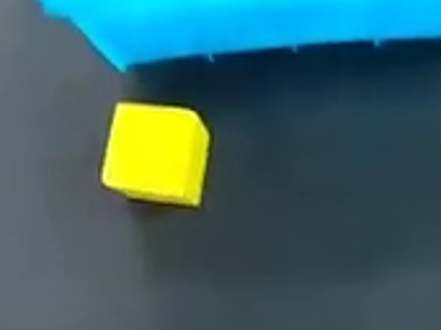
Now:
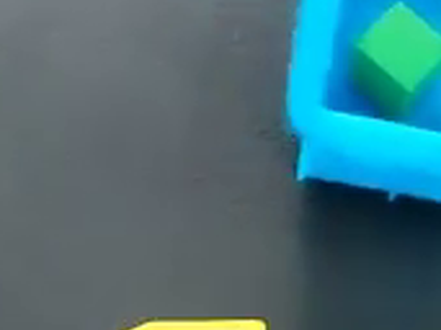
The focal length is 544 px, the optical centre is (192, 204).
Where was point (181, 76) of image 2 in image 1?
[8, 18]
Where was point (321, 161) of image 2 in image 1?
[111, 42]
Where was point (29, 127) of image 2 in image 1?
out of view
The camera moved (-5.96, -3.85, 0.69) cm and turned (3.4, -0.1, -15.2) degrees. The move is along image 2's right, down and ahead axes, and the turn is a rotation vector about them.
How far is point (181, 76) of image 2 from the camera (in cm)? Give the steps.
In image 1: (8, 18)
Lens distortion: too large to triangulate
Depth ~ 24.2 cm
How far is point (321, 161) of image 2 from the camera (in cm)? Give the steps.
In image 1: (111, 42)
Lens distortion: too large to triangulate
Depth ~ 18.8 cm
